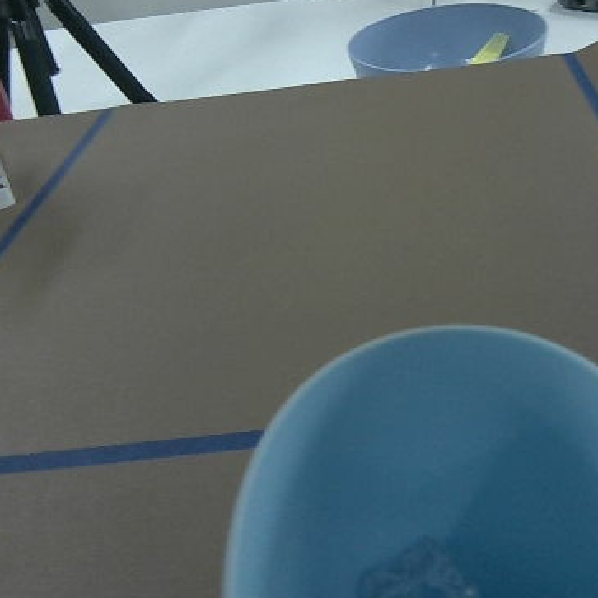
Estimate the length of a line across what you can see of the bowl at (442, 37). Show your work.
Actual size ~ 19.7 cm
Opposite edges: (347, 48), (545, 24)
Size in the image = sqrt((545 - 347)**2 + (48 - 24)**2) = 199 px
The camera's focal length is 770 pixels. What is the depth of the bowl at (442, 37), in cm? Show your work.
Depth = focal length * actual size / size in the image = 770 * 19.7 / 199 = 76.2 cm
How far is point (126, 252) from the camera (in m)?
0.464
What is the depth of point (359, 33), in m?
0.782
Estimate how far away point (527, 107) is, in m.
0.571
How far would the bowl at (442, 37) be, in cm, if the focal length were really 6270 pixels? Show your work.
Depth = focal length * actual size / size in the image = 6270 * 19.7 / 199 = 620.7 cm
